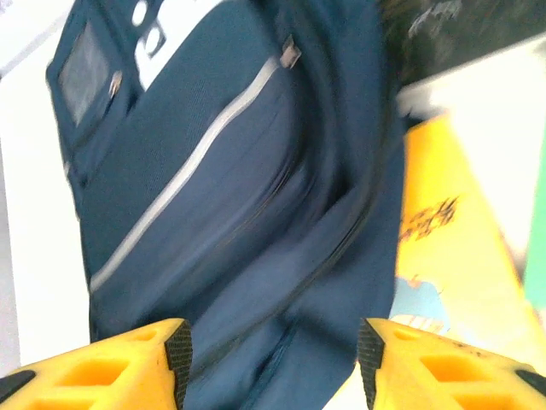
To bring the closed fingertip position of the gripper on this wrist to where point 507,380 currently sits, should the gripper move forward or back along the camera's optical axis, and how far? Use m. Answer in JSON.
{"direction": "back", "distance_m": 0.034}

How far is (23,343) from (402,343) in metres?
0.71

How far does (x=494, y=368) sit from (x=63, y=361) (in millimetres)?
85

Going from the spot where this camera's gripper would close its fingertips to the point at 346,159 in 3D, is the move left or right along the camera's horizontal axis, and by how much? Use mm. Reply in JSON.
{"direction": "right", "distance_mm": 45}

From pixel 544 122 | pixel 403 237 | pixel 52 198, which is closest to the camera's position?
pixel 544 122

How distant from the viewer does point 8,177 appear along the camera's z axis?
591 mm

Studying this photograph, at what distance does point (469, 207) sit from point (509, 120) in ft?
0.18

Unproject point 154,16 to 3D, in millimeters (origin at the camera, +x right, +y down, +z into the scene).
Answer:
(-127, -206, 357)

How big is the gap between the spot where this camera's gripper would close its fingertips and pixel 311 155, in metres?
0.13

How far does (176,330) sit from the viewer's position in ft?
0.27

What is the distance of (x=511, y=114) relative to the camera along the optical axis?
0.20 metres

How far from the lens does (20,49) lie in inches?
21.76

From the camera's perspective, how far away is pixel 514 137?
0.647 ft

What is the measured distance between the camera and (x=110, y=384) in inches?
2.39

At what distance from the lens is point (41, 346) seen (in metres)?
0.54

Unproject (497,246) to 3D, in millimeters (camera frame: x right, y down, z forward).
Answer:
(138, 23, 203)

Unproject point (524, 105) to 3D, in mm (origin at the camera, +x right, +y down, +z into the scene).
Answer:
(147, -60, 195)

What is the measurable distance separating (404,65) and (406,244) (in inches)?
4.76

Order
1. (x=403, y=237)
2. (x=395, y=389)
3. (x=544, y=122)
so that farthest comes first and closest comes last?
1. (x=403, y=237)
2. (x=544, y=122)
3. (x=395, y=389)

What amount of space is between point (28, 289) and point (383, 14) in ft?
2.13

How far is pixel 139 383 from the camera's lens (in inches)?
2.47

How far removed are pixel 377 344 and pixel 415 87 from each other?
200mm

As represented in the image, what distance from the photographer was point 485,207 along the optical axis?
0.678ft

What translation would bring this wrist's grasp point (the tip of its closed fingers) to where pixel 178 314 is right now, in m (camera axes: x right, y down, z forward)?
(-0.074, 0.047, 0.166)

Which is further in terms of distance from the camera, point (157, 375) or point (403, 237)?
point (403, 237)

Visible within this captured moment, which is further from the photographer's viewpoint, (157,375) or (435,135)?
(435,135)
